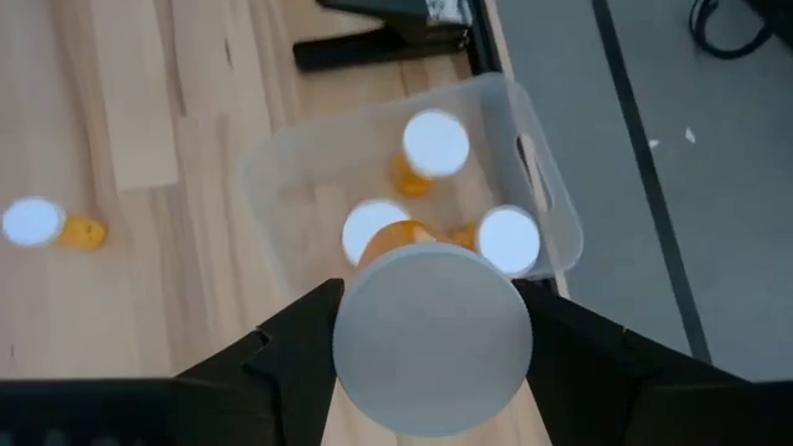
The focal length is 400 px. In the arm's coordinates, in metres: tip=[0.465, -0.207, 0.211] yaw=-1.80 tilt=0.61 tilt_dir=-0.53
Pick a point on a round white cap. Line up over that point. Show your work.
Round white cap: at (508, 236)
Where the gripper would land: (435, 293)
Offset right in the image ≈ 0.091 m
Offset up in the image ≈ 0.045 m
Image right, in the arm's axes = (cos(yaw), sin(yaw)) = (cos(-1.80), sin(-1.80)) = (-0.227, -0.974)
Image up, in the arm's axes = (-sin(yaw), cos(yaw)) = (0.974, -0.227)
Move = offset right × image right + offset up × image up = 0.091 × (-0.227, -0.974) + 0.045 × (0.974, -0.227) = (0.023, -0.099) m
Target = tip + move = (0.465, -0.207) + (0.023, -0.099) = (0.488, -0.306) m
Distance to move = √(0.023² + (-0.099)²) = 0.102 m
Lined up already (within 0.02 m)? 0.102 ≥ 0.02, so no
